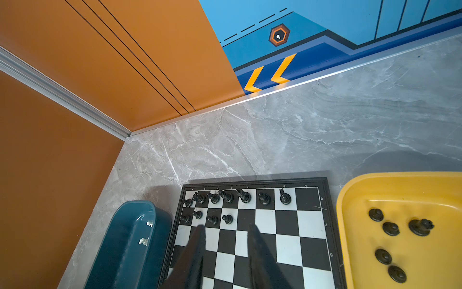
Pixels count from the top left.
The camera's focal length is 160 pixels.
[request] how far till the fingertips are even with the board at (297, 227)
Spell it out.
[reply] One hundred seven millimetres.
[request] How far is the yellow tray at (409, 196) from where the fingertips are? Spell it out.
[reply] Two hundred seventy-seven millimetres.
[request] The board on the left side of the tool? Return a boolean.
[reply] False
